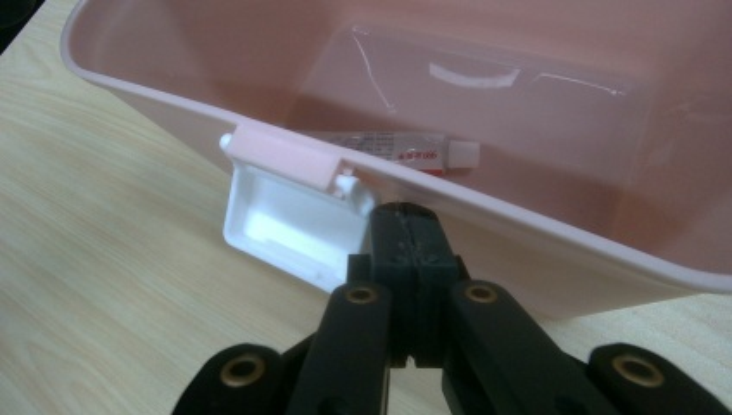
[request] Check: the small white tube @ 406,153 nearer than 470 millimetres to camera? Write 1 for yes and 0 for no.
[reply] 1
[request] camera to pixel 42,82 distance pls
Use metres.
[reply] Its depth is about 0.324 metres.
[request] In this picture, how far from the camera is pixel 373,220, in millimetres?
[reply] Its depth is about 91 millimetres.
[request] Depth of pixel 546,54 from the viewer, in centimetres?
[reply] Roughly 21.8 centimetres.
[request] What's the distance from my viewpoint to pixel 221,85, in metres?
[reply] It's about 0.209 metres away.
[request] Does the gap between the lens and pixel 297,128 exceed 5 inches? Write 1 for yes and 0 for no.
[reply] 1
